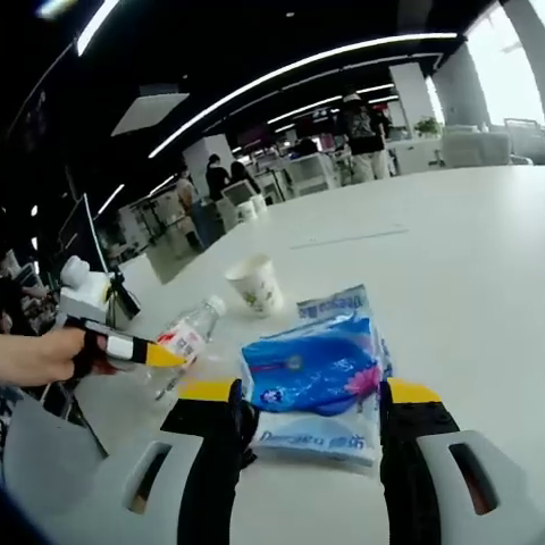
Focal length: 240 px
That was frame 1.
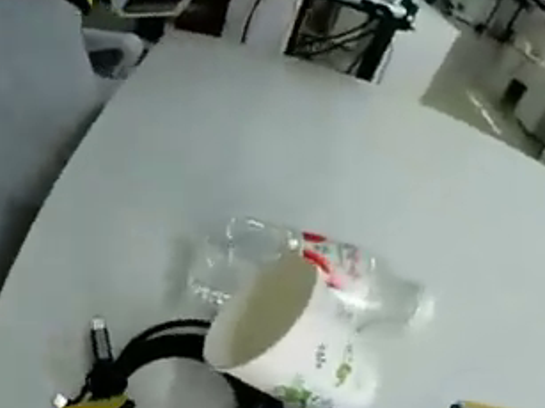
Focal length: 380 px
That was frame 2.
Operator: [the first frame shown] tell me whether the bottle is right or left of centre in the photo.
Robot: Left.
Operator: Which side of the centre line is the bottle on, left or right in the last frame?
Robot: Right.
